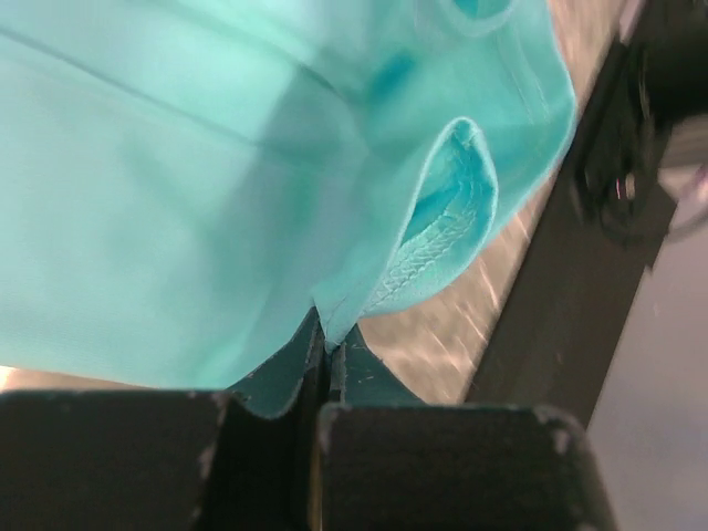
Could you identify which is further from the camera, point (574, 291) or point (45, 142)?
point (574, 291)

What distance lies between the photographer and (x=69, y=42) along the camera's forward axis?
17.1 centimetres

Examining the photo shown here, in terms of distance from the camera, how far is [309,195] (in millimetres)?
215

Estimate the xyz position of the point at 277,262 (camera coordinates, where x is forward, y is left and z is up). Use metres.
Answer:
(0.211, 0.037, 0.003)

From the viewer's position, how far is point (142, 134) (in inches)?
7.30

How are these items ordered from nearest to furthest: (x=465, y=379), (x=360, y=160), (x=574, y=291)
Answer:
(x=360, y=160) → (x=465, y=379) → (x=574, y=291)

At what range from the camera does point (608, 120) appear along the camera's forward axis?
299 millimetres

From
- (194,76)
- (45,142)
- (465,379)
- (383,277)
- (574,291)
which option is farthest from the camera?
(574,291)

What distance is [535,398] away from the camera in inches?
11.56

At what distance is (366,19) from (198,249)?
0.428 ft

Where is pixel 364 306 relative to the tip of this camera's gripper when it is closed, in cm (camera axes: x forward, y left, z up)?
(-2.2, -0.9, 0.6)

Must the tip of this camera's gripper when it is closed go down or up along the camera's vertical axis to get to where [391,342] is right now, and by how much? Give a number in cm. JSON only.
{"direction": "down", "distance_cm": 2.5}

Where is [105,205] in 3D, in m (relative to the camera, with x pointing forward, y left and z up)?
(0.181, 0.104, 0.027)

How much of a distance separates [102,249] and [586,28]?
1.089 feet

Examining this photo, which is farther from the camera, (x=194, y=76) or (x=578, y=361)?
(x=578, y=361)

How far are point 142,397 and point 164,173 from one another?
0.582 feet

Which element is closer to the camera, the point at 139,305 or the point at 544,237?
the point at 139,305

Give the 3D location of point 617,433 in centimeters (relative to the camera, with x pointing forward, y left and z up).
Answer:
(34.1, -21.1, -13.1)

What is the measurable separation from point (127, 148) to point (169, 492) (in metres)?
0.187

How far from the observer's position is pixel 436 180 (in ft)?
0.448

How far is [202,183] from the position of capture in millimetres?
197

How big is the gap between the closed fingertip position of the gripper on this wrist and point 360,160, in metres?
0.098

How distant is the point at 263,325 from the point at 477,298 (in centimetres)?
13.6

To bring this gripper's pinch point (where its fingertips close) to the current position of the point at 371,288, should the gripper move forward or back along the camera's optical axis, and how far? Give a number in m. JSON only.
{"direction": "back", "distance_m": 0.023}

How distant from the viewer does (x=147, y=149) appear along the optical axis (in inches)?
7.36

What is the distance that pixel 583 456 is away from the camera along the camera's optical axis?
3.1 cm

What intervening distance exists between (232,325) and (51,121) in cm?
11.2
